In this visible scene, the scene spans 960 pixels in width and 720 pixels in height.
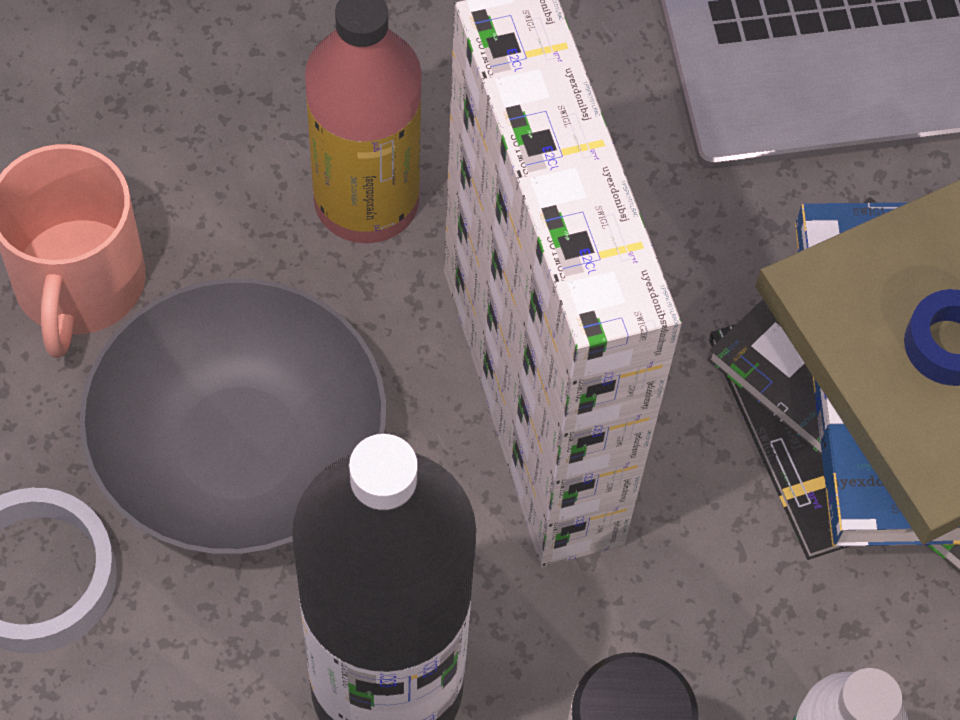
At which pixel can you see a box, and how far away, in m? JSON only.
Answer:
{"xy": [552, 276], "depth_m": 1.005}

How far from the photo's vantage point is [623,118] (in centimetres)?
138.8

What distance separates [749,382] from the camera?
1.273m

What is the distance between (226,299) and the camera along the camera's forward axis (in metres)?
1.275

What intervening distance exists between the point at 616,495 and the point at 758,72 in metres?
0.365

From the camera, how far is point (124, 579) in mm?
1229

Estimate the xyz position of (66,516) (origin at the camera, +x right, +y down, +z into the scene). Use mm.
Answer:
(-244, 93, 1235)

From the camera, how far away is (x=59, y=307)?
50.01 inches

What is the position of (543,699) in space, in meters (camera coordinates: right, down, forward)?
(0.037, 0.196, 1.205)

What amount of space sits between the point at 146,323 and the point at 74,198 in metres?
0.107

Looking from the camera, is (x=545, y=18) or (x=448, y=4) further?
(x=448, y=4)

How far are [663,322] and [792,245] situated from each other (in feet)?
1.232

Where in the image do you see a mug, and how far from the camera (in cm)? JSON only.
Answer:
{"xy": [67, 223], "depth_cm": 133.3}

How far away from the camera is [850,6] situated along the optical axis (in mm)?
1422

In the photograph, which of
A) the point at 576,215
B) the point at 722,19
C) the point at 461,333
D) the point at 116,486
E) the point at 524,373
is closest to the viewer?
the point at 576,215

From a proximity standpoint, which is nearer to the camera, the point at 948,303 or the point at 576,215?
the point at 576,215

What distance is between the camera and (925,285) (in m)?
1.251

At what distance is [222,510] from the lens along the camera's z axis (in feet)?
4.088

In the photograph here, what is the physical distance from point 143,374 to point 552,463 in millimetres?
288
